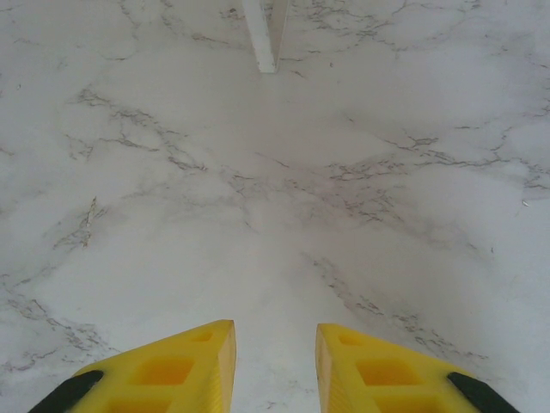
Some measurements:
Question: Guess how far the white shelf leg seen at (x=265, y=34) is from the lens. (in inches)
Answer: 8.1 inches.

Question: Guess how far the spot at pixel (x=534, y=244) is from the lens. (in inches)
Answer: 7.4 inches.

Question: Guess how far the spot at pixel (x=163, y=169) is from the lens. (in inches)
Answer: 9.0 inches.

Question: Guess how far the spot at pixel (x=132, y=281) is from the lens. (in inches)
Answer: 8.2 inches.

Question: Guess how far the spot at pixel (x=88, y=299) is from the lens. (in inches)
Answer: 8.2 inches.

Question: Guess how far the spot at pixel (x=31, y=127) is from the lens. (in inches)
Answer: 9.9 inches.

